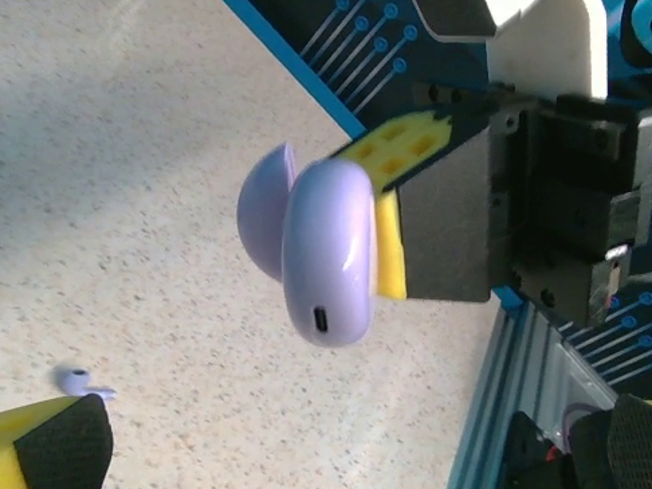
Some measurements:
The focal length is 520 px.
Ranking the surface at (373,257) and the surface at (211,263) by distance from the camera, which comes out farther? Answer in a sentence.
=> Of the surface at (373,257) and the surface at (211,263), the one with the larger depth is the surface at (211,263).
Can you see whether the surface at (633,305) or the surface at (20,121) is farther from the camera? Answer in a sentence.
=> Measured from the camera, the farther of the surface at (633,305) and the surface at (20,121) is the surface at (633,305).
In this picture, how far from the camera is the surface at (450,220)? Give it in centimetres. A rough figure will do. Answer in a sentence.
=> In this image, the depth of the surface at (450,220) is roughly 15cm.
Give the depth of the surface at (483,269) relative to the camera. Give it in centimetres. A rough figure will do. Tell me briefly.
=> The depth of the surface at (483,269) is 17cm.
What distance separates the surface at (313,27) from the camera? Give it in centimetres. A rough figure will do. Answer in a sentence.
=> In this image, the depth of the surface at (313,27) is roughly 71cm.
